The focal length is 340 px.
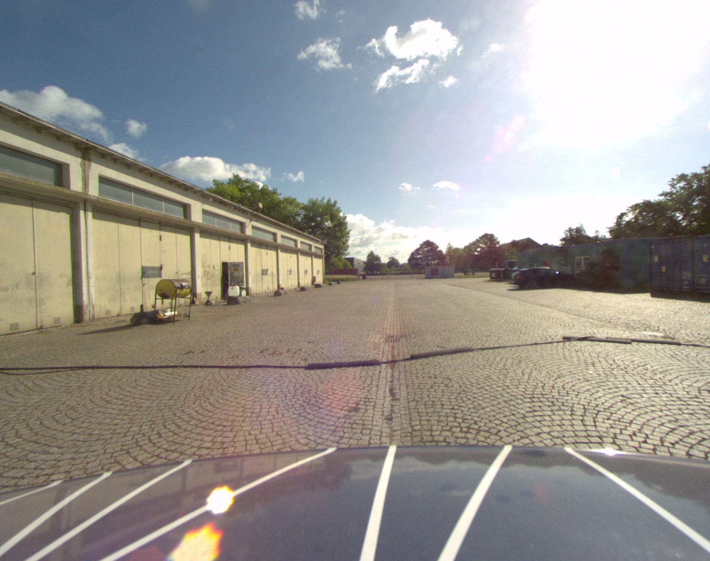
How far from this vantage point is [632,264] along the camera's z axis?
59.8 feet

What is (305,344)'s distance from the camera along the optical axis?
27.1 ft

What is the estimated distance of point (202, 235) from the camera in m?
18.3

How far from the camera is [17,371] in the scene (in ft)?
21.8

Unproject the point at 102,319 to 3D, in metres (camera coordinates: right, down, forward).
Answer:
(-8.23, 1.30, 12.41)

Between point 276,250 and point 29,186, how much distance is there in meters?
19.1

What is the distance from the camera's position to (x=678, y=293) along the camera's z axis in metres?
14.5

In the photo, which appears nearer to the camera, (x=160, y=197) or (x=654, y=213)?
(x=160, y=197)

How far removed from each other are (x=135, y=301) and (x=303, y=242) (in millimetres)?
24081

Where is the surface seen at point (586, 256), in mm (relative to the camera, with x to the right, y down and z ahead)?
(16360, -1719, 22233)

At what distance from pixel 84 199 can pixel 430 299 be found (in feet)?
48.5

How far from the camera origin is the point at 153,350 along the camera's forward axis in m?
8.08

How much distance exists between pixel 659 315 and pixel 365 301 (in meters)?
13.0

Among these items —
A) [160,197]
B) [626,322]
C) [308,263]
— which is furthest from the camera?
[308,263]

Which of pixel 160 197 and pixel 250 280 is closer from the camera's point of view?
pixel 160 197

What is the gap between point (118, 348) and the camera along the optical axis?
8.28 m

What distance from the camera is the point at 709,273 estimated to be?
1284 centimetres

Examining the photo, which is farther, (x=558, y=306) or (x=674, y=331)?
(x=558, y=306)

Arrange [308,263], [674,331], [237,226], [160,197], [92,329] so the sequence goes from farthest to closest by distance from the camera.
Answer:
[308,263] → [237,226] → [160,197] → [92,329] → [674,331]

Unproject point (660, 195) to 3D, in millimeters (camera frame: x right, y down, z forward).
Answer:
(39456, -10888, 39403)

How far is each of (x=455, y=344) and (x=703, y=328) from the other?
651 centimetres

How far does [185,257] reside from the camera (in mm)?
16898

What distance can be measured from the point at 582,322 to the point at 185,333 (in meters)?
11.6
